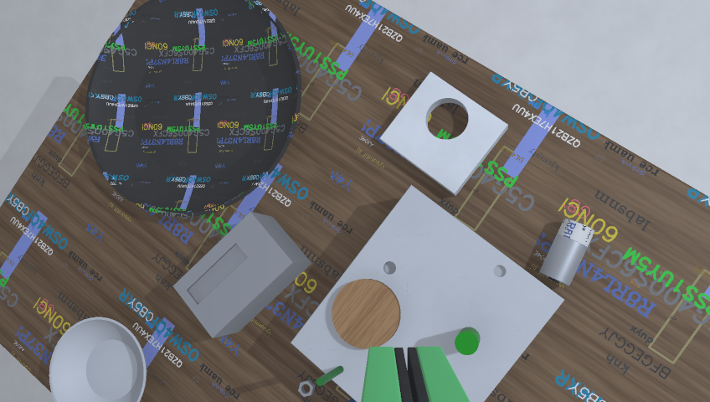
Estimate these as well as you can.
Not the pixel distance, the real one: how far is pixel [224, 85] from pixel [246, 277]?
approx. 8 inches
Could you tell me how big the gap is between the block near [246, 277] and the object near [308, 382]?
approx. 3 inches
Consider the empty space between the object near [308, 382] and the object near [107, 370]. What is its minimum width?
approx. 6 inches
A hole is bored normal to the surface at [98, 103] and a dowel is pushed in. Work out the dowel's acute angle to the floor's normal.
approx. 34°
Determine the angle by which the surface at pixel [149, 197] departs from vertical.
approx. 58°
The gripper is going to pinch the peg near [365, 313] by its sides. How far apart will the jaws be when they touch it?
approx. 2 inches
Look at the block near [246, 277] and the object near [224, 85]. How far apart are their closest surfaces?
approx. 1 inch
